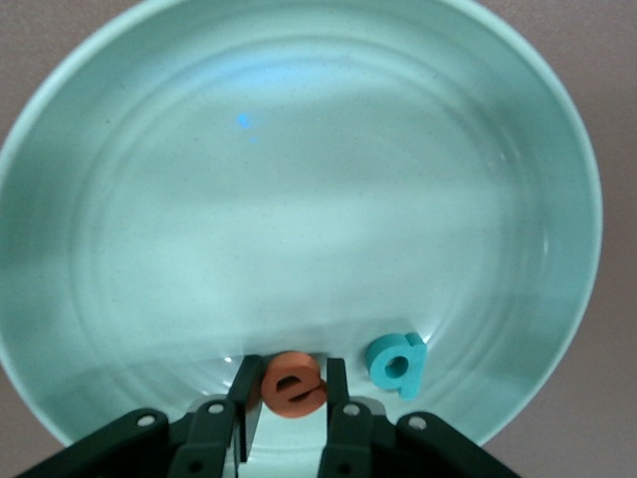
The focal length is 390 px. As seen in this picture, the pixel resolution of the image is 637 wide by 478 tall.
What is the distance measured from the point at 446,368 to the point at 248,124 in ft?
0.431

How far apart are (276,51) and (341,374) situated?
0.111 metres

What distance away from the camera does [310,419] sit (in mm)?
172

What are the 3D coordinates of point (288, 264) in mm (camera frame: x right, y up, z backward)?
(-12, -9, -143)

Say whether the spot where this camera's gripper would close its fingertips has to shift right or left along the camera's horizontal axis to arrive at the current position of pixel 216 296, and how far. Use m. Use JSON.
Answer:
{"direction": "left", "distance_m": 0.028}

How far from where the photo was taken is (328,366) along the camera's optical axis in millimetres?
147

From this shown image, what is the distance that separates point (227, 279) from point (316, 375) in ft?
0.167

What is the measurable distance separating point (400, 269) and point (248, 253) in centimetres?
5.9

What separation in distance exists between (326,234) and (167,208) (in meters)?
0.055

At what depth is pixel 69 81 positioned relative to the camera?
3.60 inches

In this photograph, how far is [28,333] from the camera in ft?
0.388

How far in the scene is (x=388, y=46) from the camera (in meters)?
0.114

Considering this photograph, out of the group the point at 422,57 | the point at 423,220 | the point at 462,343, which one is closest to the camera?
the point at 422,57

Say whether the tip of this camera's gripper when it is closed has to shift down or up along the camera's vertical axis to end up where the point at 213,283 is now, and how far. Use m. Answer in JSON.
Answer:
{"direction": "up", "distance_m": 0.044}

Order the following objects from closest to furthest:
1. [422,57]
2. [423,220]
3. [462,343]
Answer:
[422,57], [423,220], [462,343]

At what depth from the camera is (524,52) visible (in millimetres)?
104

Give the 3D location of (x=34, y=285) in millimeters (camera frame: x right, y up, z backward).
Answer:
(-88, -14, -117)

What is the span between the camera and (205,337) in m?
0.149

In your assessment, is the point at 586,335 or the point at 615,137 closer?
the point at 615,137

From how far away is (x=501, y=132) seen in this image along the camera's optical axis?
13.0cm

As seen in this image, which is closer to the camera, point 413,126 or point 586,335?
point 413,126

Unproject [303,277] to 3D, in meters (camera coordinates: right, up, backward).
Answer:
(-0.007, -0.014, -0.146)

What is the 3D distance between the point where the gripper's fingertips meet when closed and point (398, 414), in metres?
0.053

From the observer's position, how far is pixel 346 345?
0.161 meters

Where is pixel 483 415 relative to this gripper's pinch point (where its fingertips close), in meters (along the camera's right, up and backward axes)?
(0.081, -0.016, -0.002)

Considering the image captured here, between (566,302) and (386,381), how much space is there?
3.04 inches

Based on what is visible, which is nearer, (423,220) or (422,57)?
(422,57)
